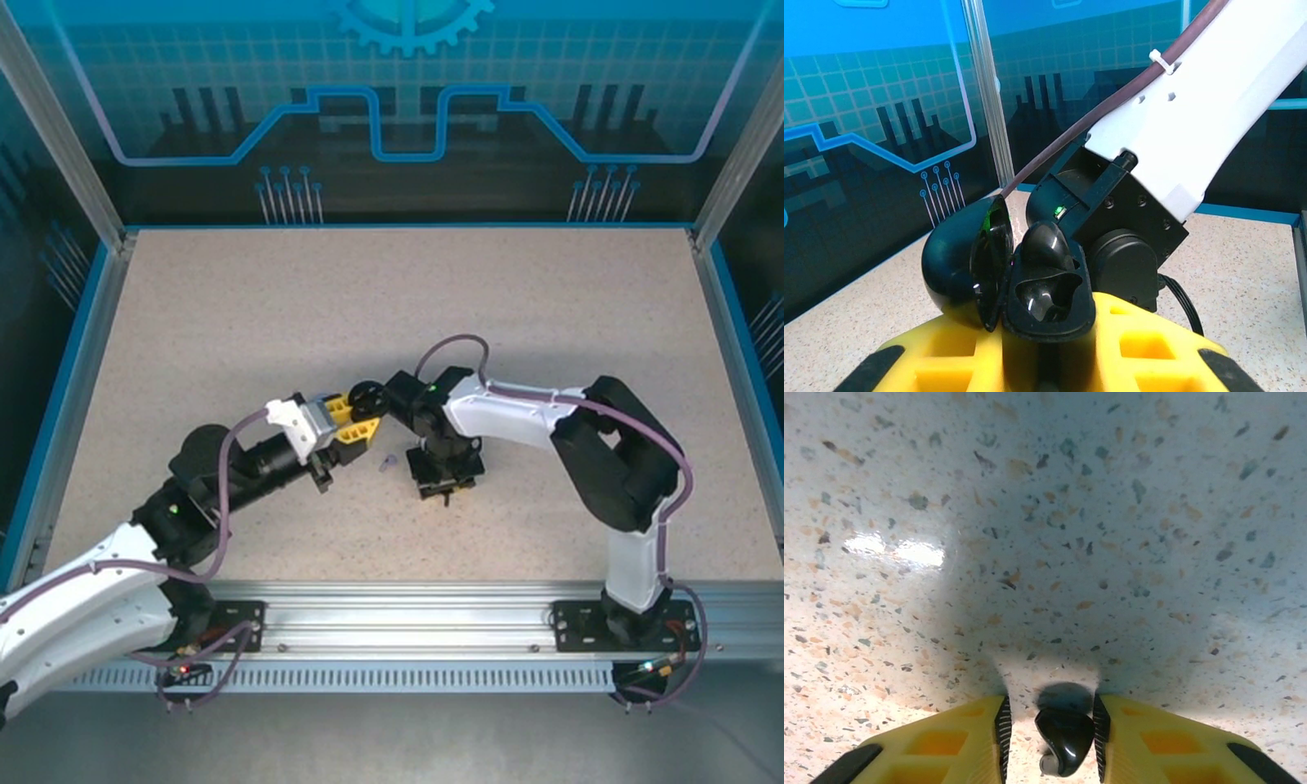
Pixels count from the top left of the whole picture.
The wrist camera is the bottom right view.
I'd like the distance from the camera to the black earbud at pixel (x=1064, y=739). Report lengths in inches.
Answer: 3.3
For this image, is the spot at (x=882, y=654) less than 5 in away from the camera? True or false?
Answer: True
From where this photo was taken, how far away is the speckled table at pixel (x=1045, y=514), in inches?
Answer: 2.5
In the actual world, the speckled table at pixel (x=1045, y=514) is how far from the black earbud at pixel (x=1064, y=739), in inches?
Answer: 2.3
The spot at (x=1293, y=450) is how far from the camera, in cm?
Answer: 5.5
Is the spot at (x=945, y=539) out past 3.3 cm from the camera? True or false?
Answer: True
